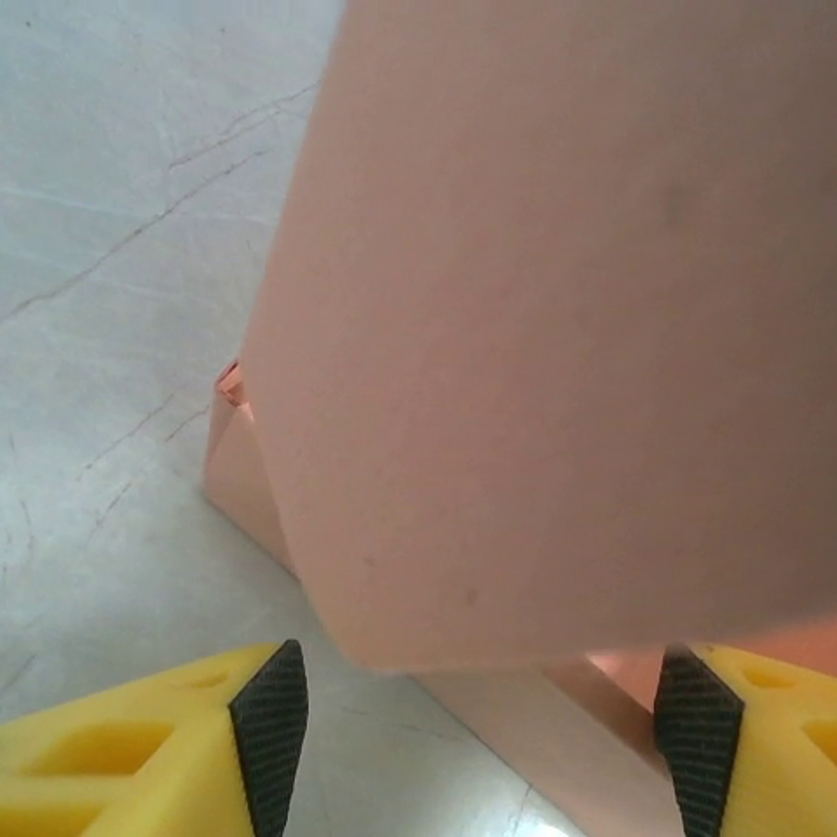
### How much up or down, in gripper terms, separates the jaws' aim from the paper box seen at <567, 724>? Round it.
down 1 centimeter

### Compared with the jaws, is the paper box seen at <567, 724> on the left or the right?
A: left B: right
B: right

